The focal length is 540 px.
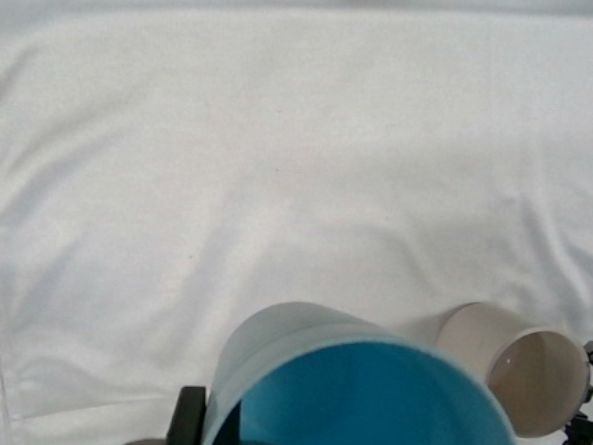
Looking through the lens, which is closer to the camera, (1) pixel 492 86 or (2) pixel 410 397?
(2) pixel 410 397

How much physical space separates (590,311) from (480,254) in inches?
5.36

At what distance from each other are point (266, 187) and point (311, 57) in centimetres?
11.3

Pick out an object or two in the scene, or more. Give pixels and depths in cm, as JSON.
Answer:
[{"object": "cloth", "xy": [211, 143], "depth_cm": 43.7}, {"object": "mug", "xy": [517, 362], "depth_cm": 49.7}]

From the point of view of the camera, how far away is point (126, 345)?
0.440 metres

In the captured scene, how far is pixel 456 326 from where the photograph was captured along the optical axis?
493mm

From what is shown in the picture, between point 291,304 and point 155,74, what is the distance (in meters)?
0.256

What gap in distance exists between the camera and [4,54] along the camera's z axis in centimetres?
38.8

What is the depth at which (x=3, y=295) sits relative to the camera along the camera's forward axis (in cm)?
41.0

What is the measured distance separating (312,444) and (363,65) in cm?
34.1

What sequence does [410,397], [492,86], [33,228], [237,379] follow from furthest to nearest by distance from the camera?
[492,86], [33,228], [410,397], [237,379]

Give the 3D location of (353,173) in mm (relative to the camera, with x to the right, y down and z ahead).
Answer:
(48, -42, 471)

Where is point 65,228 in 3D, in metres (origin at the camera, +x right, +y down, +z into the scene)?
(-0.186, 0.004, 0.416)

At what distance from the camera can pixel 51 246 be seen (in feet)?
1.362

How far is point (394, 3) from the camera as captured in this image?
46.0cm

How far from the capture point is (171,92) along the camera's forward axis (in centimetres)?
42.4

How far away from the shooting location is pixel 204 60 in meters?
0.427

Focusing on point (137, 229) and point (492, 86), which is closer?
point (137, 229)
